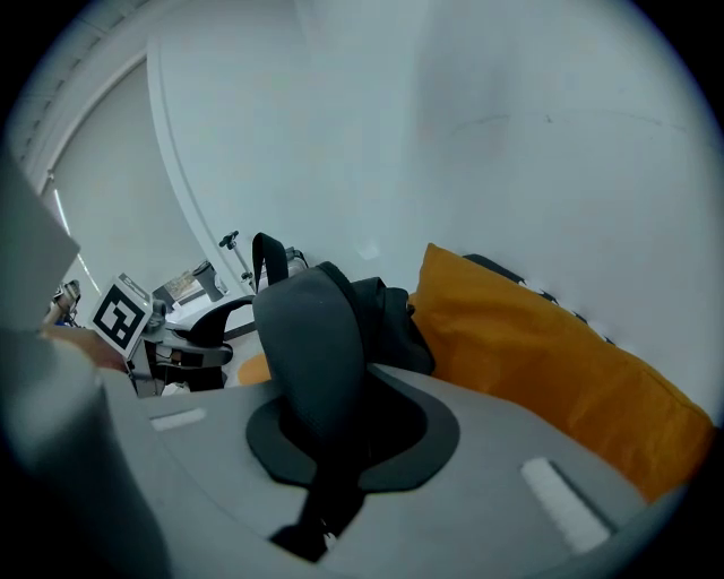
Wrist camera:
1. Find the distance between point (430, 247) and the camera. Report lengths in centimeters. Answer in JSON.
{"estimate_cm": 33.5}
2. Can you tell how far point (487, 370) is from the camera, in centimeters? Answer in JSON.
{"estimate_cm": 17.8}
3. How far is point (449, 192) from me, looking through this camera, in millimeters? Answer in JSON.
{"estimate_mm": 374}
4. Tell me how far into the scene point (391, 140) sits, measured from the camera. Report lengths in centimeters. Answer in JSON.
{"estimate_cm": 47.2}
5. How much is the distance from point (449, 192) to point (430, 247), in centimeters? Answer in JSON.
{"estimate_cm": 18.0}
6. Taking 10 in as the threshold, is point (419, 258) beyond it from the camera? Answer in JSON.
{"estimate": true}
